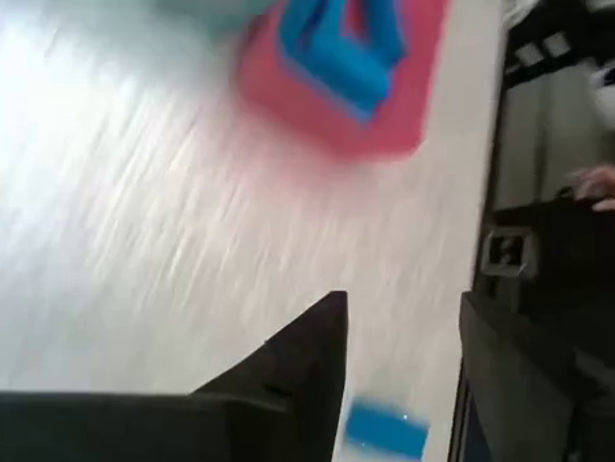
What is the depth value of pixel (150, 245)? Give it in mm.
257 millimetres
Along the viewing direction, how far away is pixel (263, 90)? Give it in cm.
28.3 centimetres
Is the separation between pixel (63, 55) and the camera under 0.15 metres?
Nope
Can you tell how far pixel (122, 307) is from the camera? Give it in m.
0.238 metres
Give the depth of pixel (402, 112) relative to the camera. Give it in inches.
13.0 inches
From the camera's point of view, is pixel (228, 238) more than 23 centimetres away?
Yep
